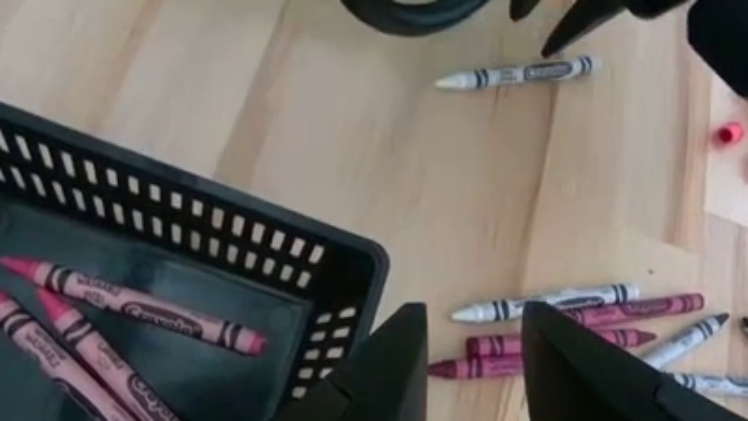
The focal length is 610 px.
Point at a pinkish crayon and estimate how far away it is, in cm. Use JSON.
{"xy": [56, 278], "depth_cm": 20.4}
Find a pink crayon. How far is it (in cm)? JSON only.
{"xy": [122, 380], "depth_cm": 20.2}
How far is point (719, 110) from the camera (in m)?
0.336
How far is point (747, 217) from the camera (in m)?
0.320
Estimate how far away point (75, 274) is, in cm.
20.7
